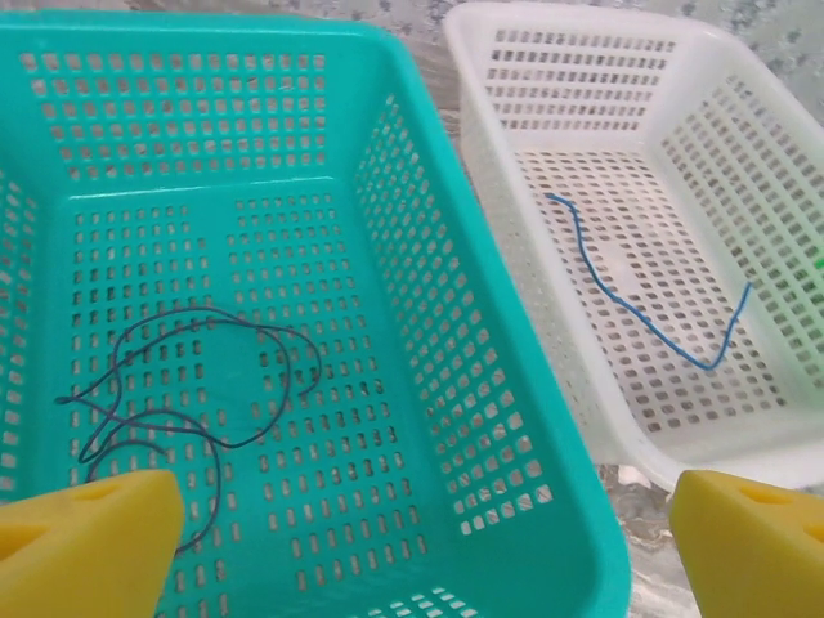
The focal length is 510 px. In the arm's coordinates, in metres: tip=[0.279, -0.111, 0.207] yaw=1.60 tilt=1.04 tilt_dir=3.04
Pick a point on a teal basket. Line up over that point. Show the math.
Teal basket: pixel (255, 168)
Where the gripper would land: (341, 586)
Offset right in the picture ≈ -0.085 m
Offset up in the picture ≈ 0.258 m
Picture right, in the arm's axes = (cos(yaw), sin(yaw)) = (cos(1.60), sin(1.60)) = (-0.029, 1.000)
Picture up, in the arm's axes = (-sin(yaw), cos(yaw)) = (-1.000, -0.029)
Move = offset right · picture right + offset up · picture up = -0.085 · (-0.029, 1.000) + 0.258 · (-1.000, -0.029) = (-0.256, -0.092) m
New position = tip + move = (0.279, -0.111) + (-0.256, -0.092) = (0.023, -0.203) m
Length of the move = √((-0.256)² + (-0.092)²) = 0.272 m
Already lined up (within 0.02 m)? 0.272 ≥ 0.02, so no
